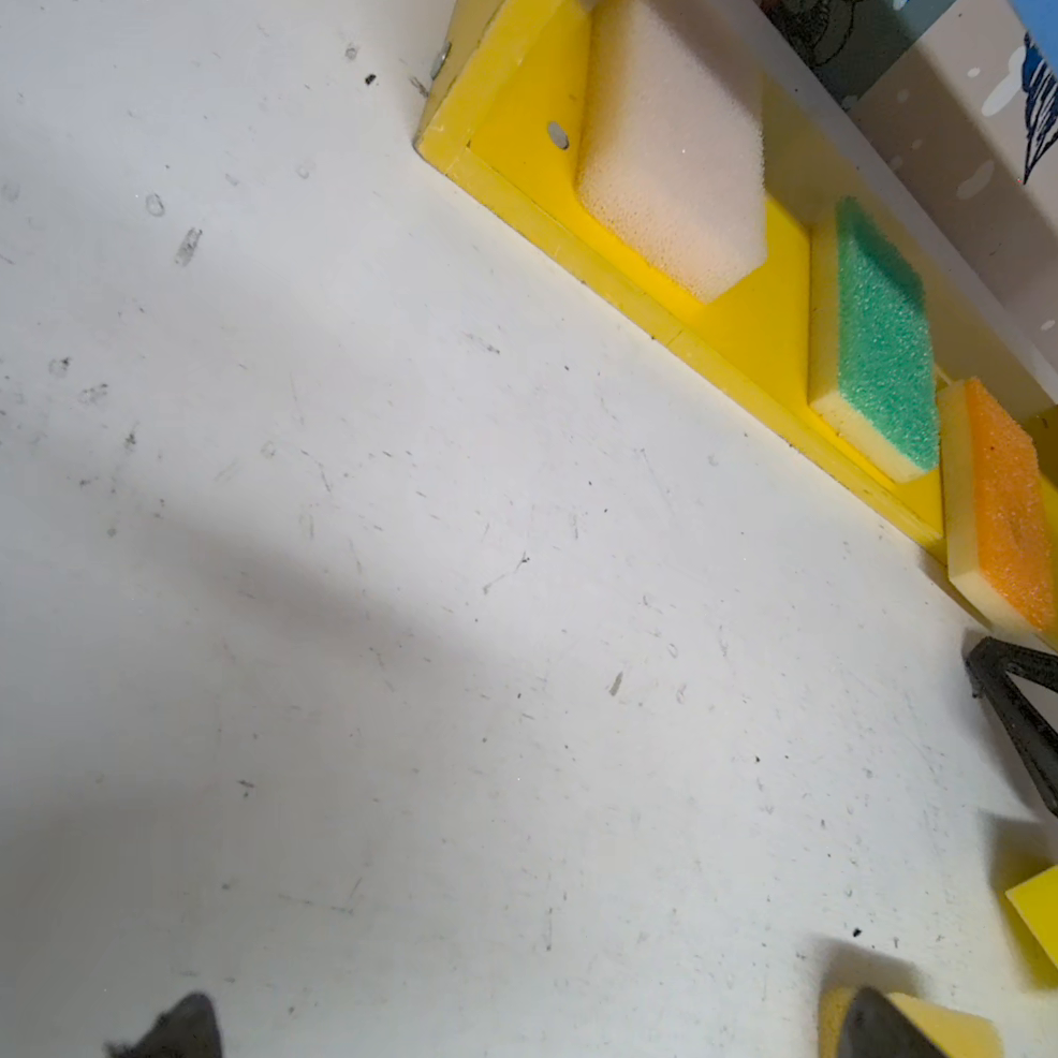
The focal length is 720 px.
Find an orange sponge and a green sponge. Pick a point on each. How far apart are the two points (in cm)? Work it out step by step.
Orange sponge: pixel (999, 559), depth ≈ 36.0 cm
Green sponge: pixel (870, 336), depth ≈ 32.4 cm
Gap across the image ≈ 12.2 cm
Depth gap = 36.0 − 32.4 = 3.6 cm
Distance = √(gap across the image² + depth gap²) = √(12.2² + 3.6²) = 12.7 cm
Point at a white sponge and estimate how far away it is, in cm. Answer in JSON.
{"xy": [671, 179], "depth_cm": 24.5}
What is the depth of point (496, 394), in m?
0.225
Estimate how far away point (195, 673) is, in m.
0.153
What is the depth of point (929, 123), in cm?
50.7
